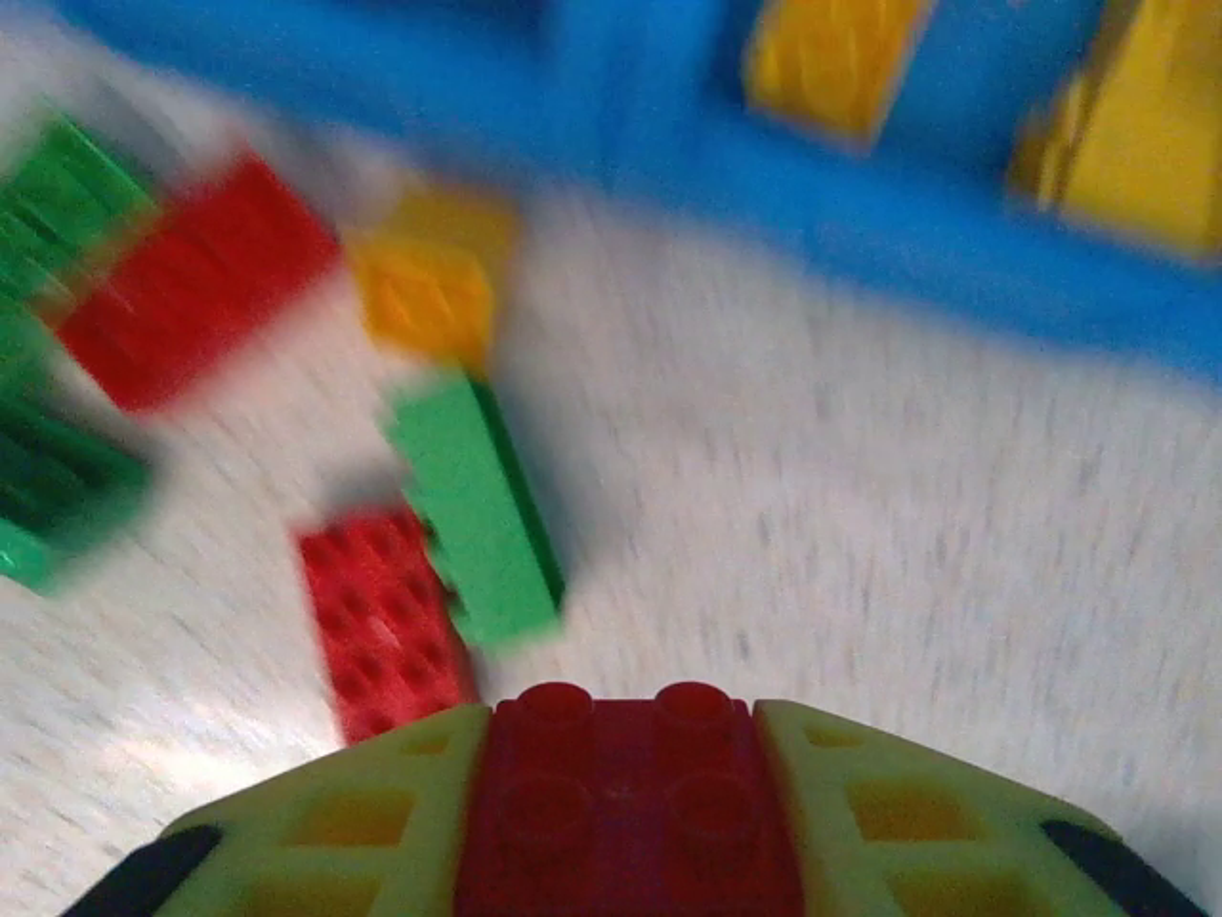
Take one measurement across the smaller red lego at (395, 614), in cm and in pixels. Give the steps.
Actual size ≈ 3.2 cm
Endpoints: (320, 640), (444, 598)
Size in the image = √((444 - 320)² + (640 - 598)²) = 131 px
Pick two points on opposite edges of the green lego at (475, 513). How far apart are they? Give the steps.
Actual size ≈ 5.9 cm
Endpoints: (430, 390), (521, 635)
Size in the image = √((521 - 430)² + (635 - 390)²) = 261 px
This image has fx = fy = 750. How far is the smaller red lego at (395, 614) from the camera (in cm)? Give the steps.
Depth = focal length · actual size / size in the image = 750 · 3.2 / 131 = 18.3 cm
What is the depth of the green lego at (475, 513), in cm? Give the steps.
Depth = focal length · actual size / size in the image = 750 · 5.9 / 261 = 17.0 cm
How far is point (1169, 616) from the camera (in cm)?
20.2
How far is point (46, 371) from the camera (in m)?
0.191
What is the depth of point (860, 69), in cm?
17.0
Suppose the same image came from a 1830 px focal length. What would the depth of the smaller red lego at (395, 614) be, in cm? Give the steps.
Depth = focal length · actual size / size in the image = 1830 · 3.2 / 131 = 44.7 cm
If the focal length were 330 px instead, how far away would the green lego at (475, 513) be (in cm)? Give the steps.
Depth = focal length · actual size / size in the image = 330 · 5.9 / 261 = 7.5 cm
